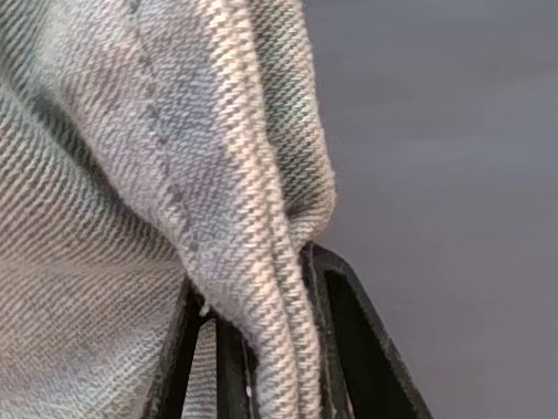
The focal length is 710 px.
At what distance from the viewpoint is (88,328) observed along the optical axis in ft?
0.452

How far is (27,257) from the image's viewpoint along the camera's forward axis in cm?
13.3

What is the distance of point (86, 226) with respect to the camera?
0.130 m

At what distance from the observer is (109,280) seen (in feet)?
0.447

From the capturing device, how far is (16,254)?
0.133 metres

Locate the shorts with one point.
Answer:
[203, 142]

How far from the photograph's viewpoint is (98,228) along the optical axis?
13.1 centimetres
